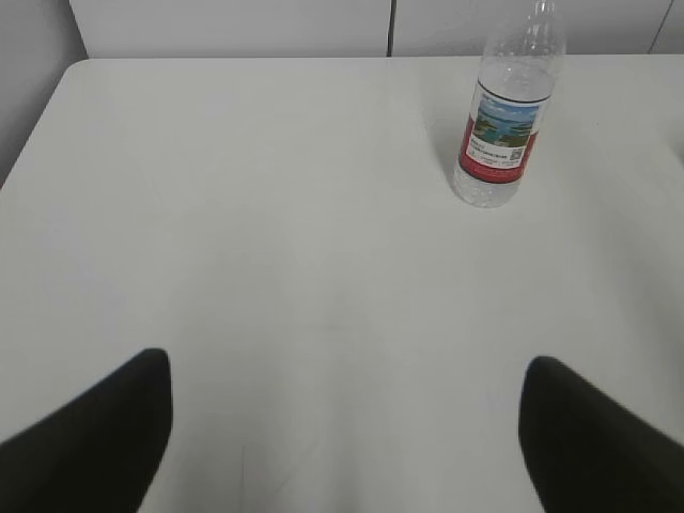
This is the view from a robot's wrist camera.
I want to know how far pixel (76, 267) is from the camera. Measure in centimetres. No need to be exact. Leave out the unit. 45
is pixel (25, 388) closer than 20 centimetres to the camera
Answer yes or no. No.
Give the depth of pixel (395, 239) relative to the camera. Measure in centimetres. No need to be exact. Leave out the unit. 48
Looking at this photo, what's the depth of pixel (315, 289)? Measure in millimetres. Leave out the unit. 438
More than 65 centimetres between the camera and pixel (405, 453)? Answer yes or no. No.
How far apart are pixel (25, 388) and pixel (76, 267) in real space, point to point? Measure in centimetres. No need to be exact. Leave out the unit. 11
